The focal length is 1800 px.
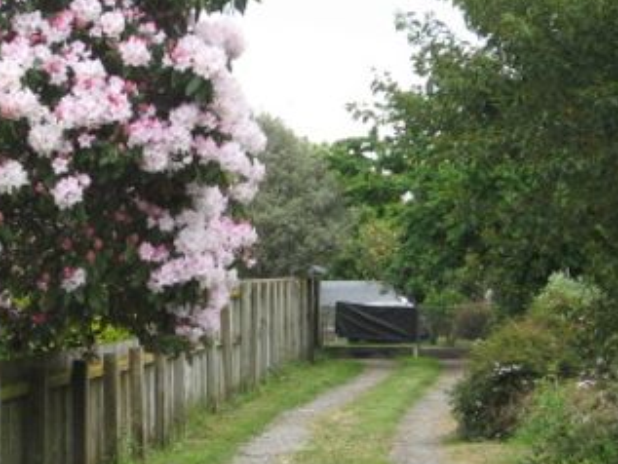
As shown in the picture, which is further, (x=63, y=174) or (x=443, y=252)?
(x=443, y=252)

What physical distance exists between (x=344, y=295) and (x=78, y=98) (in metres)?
38.4

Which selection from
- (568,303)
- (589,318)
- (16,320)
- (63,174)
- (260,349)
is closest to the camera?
(63,174)

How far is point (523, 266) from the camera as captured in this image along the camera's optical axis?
69.6ft

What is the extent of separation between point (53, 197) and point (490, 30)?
480cm

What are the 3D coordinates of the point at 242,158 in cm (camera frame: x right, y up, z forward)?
(-40, 44, 1078)

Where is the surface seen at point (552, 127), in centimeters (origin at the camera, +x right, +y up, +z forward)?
(183, 78, 1355)

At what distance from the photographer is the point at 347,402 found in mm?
27022

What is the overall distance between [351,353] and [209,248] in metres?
30.8

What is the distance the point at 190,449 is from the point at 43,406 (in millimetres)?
6000

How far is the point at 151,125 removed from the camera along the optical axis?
406 inches

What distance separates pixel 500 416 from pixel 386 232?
3056 cm

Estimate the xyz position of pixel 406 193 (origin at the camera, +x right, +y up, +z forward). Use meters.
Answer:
(2.18, 0.85, 40.34)

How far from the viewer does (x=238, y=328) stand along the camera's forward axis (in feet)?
87.0

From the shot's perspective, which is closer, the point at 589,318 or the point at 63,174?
the point at 63,174

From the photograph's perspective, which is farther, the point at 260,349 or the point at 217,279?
the point at 260,349

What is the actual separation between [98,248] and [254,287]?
18.0 m

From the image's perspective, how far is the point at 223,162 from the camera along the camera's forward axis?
421 inches

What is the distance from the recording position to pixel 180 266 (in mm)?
10775

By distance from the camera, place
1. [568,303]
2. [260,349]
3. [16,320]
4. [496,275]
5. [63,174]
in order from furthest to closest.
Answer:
[260,349] > [496,275] > [568,303] > [16,320] > [63,174]

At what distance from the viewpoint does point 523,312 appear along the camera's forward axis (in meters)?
22.6

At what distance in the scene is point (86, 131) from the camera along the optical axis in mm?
10171

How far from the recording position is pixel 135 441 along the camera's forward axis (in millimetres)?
17510
